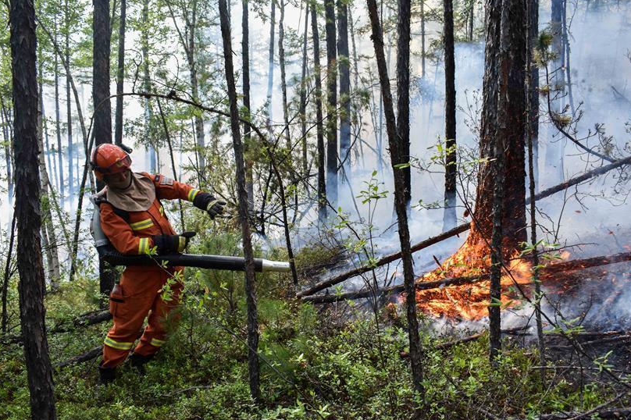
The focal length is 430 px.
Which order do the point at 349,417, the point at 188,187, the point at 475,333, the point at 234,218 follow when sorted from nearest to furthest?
the point at 349,417, the point at 475,333, the point at 188,187, the point at 234,218

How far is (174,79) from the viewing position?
10.7 meters

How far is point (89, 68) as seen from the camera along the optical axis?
18.5 m

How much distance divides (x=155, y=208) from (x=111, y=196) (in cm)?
47

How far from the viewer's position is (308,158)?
12394mm

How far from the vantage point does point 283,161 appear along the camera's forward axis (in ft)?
25.2

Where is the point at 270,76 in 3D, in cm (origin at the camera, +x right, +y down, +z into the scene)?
(-249, -735, 2388)

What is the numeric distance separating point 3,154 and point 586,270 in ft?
85.4

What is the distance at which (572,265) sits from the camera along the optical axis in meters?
4.57

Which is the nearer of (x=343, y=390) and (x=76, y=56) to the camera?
(x=343, y=390)

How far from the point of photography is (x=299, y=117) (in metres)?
11.6

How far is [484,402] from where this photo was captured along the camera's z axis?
255 centimetres

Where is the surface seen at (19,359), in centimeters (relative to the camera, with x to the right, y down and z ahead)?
(-355, 180, 509)

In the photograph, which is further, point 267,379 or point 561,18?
point 561,18

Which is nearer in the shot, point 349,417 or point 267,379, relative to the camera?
point 349,417

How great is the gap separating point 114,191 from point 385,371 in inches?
128

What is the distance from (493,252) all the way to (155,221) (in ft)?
11.0

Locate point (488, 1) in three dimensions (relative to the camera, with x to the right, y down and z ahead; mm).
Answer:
(1925, -2316, 4856)

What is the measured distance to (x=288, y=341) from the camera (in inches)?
165

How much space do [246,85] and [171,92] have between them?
1107 centimetres

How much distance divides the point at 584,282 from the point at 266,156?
5.04 metres

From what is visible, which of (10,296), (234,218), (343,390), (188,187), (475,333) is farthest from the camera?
(234,218)

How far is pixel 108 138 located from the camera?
674cm
